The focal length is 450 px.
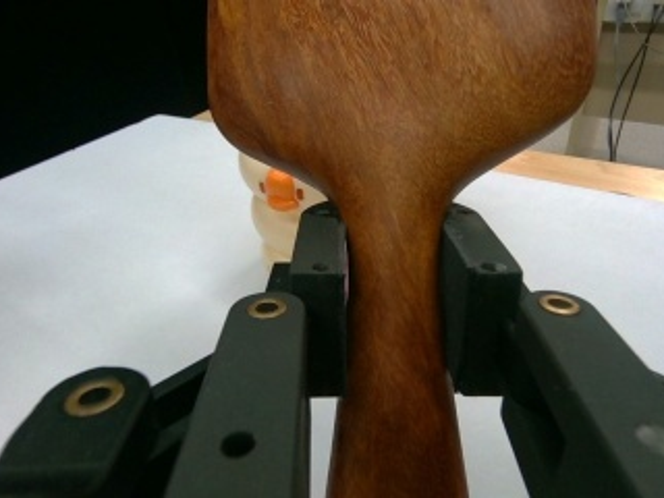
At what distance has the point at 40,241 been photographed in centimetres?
37.5

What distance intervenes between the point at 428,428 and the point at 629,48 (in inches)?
59.05

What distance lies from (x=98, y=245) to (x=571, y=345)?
1.206ft

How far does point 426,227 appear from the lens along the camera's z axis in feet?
0.288

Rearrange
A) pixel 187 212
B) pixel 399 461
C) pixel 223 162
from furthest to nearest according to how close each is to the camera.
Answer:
pixel 223 162 → pixel 187 212 → pixel 399 461

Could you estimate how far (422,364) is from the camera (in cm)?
8.3

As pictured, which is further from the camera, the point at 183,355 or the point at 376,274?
the point at 183,355

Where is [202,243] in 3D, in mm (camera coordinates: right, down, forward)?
(-98, -4, 348)

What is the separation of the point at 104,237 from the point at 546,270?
0.332m

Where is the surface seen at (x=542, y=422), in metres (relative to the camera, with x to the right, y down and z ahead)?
(0.032, 0.026, 0.067)

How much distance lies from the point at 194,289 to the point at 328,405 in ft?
0.436

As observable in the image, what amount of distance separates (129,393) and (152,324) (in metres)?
0.234

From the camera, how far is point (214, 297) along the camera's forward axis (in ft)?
0.964

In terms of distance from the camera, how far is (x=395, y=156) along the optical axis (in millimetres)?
86

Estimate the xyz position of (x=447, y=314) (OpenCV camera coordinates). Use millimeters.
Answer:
(22, 13, 87)

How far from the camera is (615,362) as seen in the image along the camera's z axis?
59 mm

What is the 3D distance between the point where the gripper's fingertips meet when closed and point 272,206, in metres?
0.127

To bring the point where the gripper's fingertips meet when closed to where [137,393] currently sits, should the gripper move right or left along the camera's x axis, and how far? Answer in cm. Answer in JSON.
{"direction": "left", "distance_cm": 4.1}

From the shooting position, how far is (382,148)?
86 millimetres

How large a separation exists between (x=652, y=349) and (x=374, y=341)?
211mm

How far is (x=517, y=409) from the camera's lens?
0.241 feet

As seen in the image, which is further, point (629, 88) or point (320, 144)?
point (629, 88)

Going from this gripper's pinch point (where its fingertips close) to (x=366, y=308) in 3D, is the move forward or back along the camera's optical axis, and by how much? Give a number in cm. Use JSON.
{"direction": "back", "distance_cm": 2.4}

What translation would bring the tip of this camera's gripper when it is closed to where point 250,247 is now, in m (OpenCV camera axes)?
(-0.074, -0.007, 0.225)

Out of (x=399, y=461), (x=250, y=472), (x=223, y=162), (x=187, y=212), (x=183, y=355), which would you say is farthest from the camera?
(x=223, y=162)

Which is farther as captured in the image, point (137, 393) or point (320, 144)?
point (320, 144)

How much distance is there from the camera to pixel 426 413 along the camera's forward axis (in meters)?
0.079
